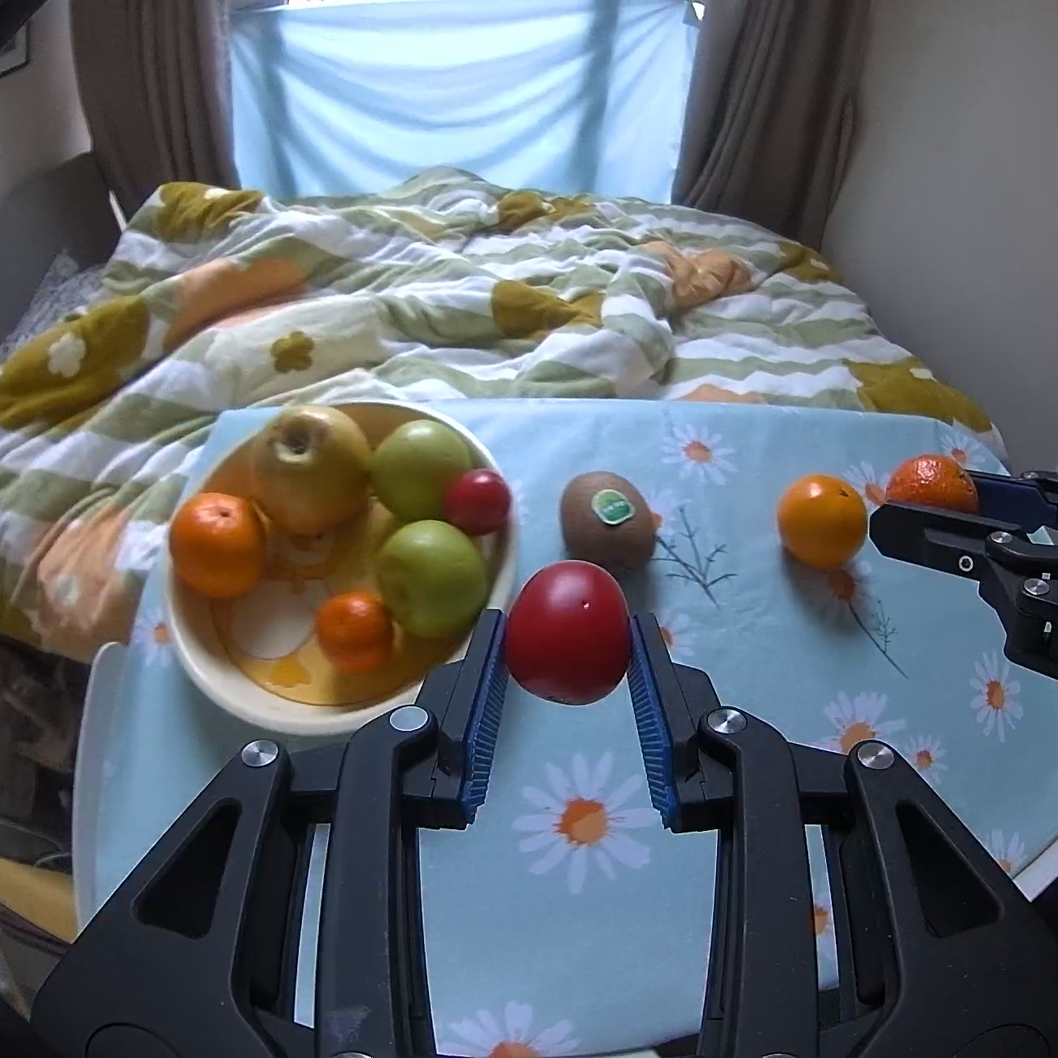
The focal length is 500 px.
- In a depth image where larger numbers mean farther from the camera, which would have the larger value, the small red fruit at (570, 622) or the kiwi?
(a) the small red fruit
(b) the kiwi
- b
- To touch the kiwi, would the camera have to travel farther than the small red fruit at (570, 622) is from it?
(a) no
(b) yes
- b
